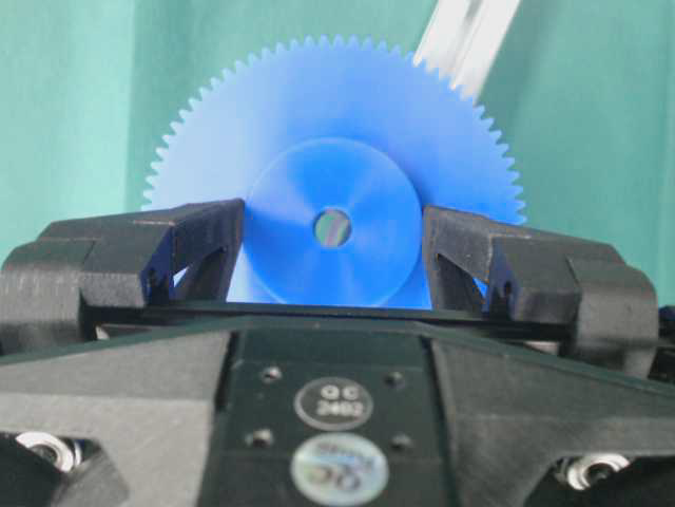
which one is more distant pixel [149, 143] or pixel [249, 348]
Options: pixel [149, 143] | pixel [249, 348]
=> pixel [149, 143]
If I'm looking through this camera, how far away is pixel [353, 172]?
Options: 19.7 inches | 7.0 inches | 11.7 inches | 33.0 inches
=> 7.0 inches
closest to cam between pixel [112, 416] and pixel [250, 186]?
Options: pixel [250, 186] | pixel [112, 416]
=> pixel [112, 416]
